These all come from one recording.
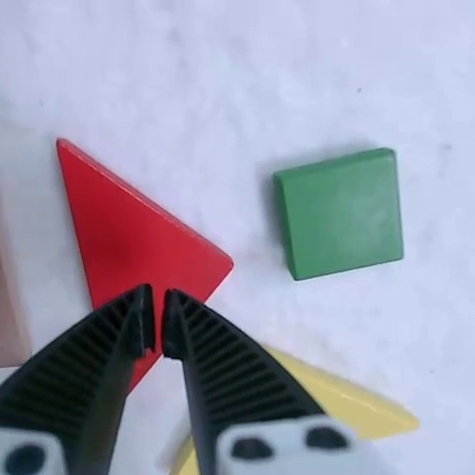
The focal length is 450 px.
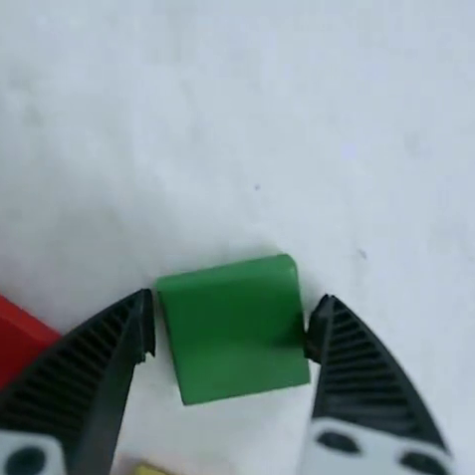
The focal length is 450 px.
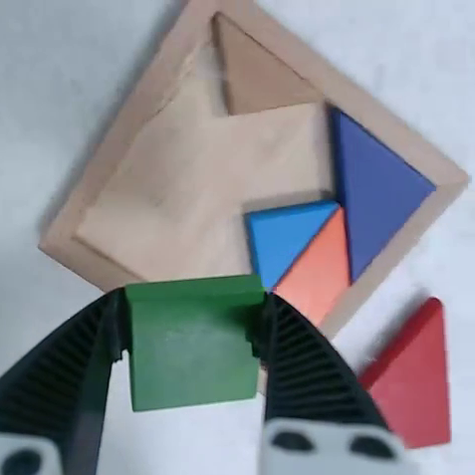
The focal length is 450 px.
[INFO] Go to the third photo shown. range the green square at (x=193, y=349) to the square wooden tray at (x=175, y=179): 7.2 cm.
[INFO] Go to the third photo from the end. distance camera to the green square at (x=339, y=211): 13.9 cm.
